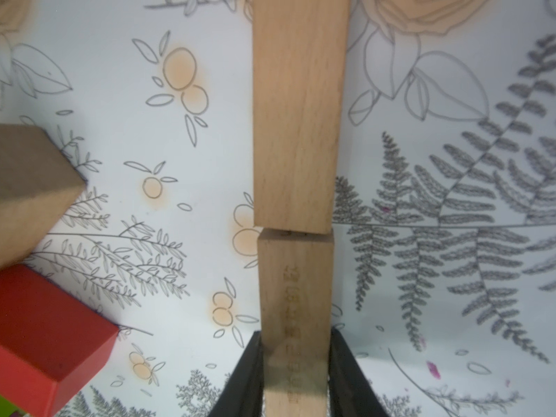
| TCP move to the plain bar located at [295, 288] (L/R, U/D, F/B) | 0.0 centimetres to the right / 3.1 centimetres up / 0.4 centimetres back |
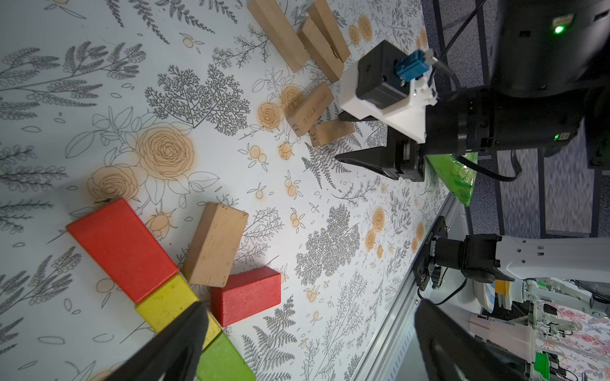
| TCP move to the green block located at [225, 362] (L/R, U/D, F/B) | 6.7 centimetres to the left / 10.9 centimetres down / 3.3 centimetres forward |
